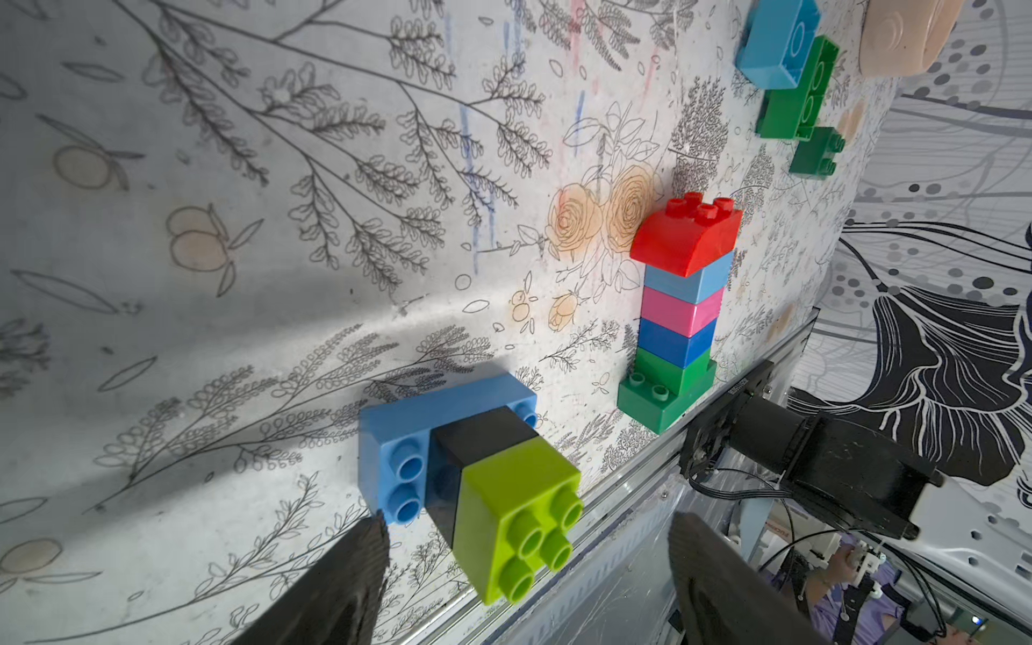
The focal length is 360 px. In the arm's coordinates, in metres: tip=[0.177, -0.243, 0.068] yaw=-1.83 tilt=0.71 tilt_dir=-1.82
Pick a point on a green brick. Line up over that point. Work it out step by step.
Green brick: pixel (517, 514)
Spot straight below the gripper: (522, 530)
Error right in the image ≈ 0.000 m
Error up in the image ≈ 0.003 m
Image right, in the arm's axes = (cos(yaw), sin(yaw)) = (cos(-1.83), sin(-1.83)) = (-0.256, -0.967)
Image up, in the arm's axes = (-sin(yaw), cos(yaw)) = (0.967, -0.256)
Move = error right · image right + error up · image up = 0.000 · (-0.256, -0.967) + 0.003 · (0.967, -0.256) = (0.003, -0.001) m
New position = tip + move = (0.177, -0.243) + (0.003, -0.001) = (0.180, -0.244) m
Length of the move = √(0.003² + (-0.001)²) = 0.003 m
Already lined up (within 0.02 m)? 0.003 < 0.02, so yes
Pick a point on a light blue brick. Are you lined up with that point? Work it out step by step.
Light blue brick: pixel (782, 21)
Spot straight below the gripper: (522, 530)
Error right in the image ≈ 0.194 m
Error up in the image ≈ 0.130 m
Image right, in the arm's axes = (cos(yaw), sin(yaw)) = (cos(-1.83), sin(-1.83)) = (-0.256, -0.967)
Image up, in the arm's axes = (-sin(yaw), cos(yaw)) = (0.967, -0.256)
Move = error right · image right + error up · image up = 0.194 · (-0.256, -0.967) + 0.130 · (0.967, -0.256) = (0.076, -0.221) m
New position = tip + move = (0.177, -0.243) + (0.076, -0.221) = (0.253, -0.464) m
Length of the move = √(0.076² + (-0.221)²) = 0.234 m
Lined up (within 0.02 m)? 0.234 ≥ 0.02, so no
